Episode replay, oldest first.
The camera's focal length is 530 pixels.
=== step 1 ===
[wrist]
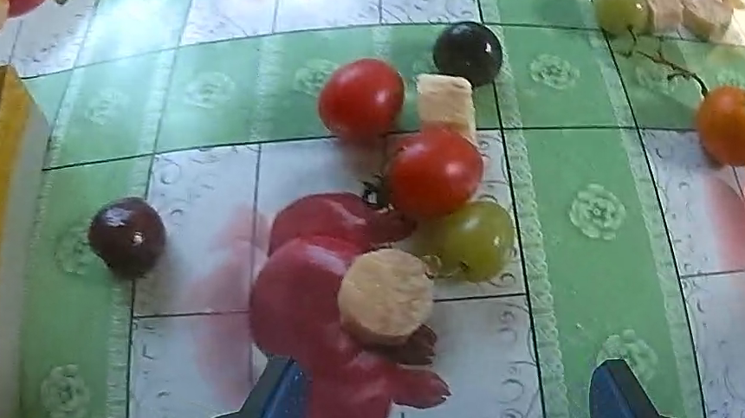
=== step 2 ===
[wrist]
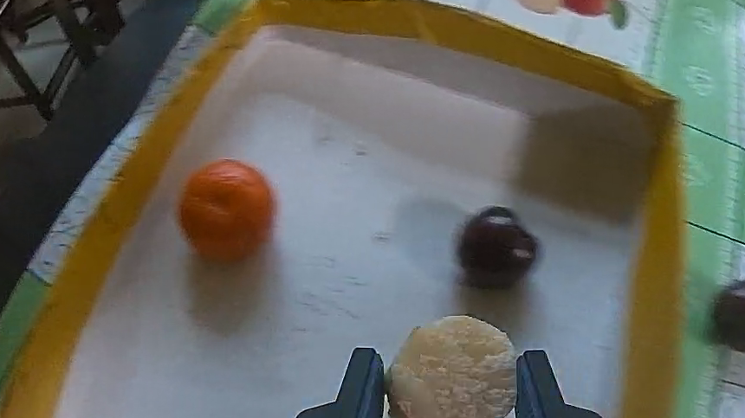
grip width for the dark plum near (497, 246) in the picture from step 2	2.8 cm
